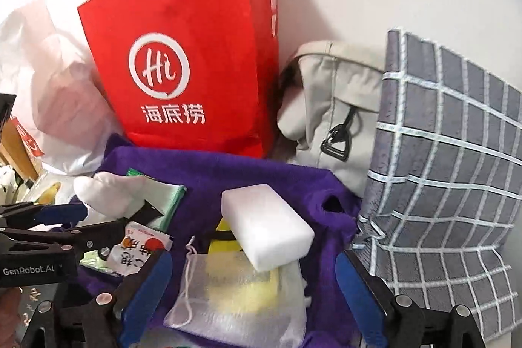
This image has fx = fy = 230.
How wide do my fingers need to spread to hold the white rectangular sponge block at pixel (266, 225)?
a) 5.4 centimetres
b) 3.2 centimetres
a
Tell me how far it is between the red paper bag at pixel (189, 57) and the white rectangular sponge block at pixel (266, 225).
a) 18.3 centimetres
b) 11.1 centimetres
a
